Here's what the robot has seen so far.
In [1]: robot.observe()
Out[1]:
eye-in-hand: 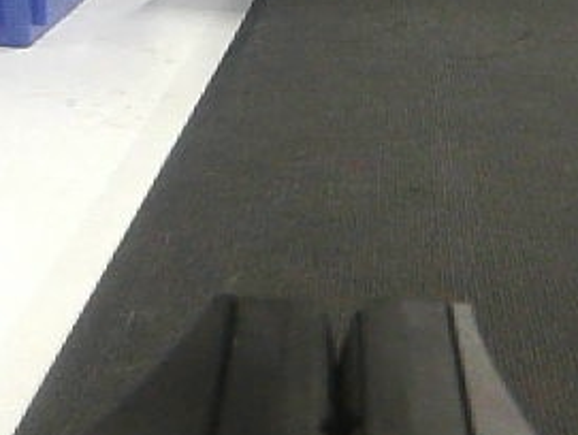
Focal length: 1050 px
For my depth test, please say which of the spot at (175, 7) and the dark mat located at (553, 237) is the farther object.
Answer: the spot at (175, 7)
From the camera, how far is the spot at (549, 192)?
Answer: 53.6 centimeters
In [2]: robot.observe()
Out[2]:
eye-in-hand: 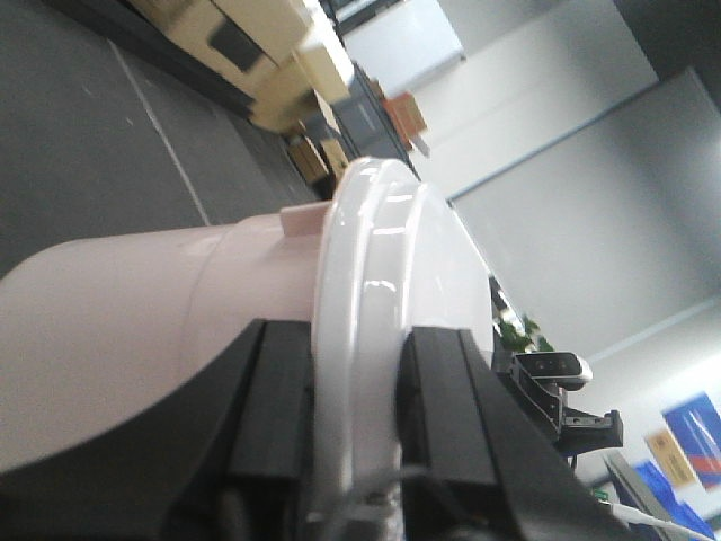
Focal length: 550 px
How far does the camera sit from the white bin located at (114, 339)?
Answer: 15.6 centimeters
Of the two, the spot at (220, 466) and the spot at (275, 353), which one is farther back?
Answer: the spot at (275, 353)
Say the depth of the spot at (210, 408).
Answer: 7.9 centimeters
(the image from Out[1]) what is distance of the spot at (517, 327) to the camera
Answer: 40.4 centimeters
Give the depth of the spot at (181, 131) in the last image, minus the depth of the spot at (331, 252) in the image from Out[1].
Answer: 60.2 centimeters
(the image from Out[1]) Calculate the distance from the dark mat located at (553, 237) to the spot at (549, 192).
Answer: 5.7 centimeters
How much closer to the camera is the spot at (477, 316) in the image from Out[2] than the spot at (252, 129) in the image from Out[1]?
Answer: 44.4 centimeters
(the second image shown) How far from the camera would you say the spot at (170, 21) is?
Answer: 97.2 centimeters
